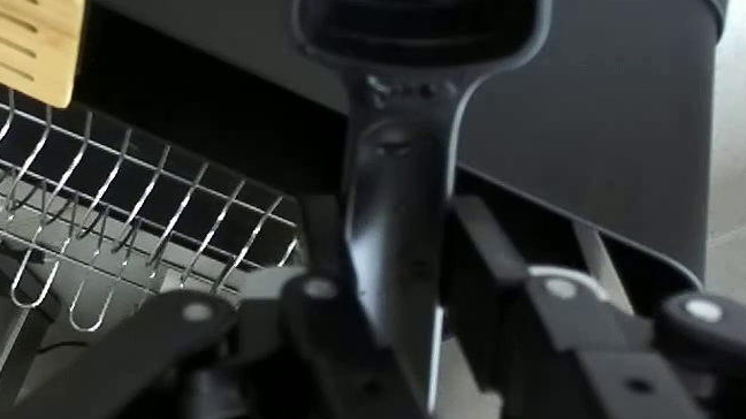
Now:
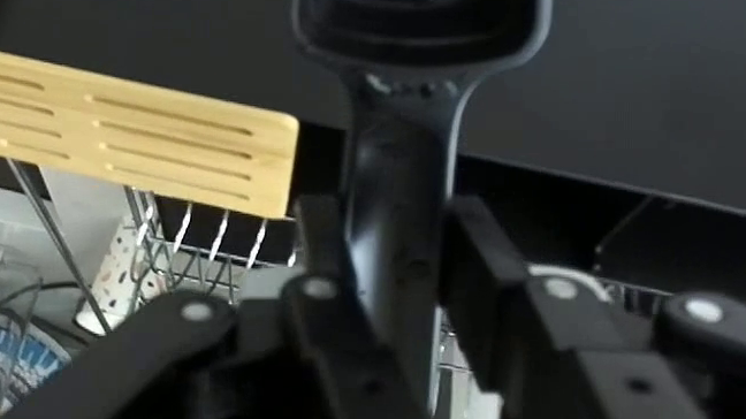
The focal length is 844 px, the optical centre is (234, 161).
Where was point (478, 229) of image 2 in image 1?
on the gripper
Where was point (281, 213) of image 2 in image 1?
[65, 102]
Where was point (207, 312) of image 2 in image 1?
on the gripper
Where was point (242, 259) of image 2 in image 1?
[54, 183]
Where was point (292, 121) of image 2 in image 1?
out of view
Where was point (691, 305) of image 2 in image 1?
on the gripper
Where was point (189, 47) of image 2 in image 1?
out of view
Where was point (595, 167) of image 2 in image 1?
hidden
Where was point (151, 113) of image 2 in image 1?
out of view
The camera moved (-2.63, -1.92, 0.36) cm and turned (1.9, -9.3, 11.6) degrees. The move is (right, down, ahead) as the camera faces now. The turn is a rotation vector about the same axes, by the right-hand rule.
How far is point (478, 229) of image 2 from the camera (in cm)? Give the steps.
Match in image 1: it moves with the camera, so can't triangulate
Estimated depth ≈ 14.9 cm
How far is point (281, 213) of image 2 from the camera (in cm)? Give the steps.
Match in image 1: (65, 102)
Lens distortion: small
Corrected for the turn = (65, 102) rotated by (-1.9, 9.3, -11.6) degrees = (198, 152)
Parallax in x = 198 - 281 = -83 px
Pixels from centre = 198 - 234 = -36 px
Depth = (focal length · move right - pixels from centre · move ahead) / parallax = (844 · (-2.63) - (-36) · 0.36) / (-83) = (-2219.72 - (-12.96)) / (-83) = -2206.76 / (-83) = 26.6 cm
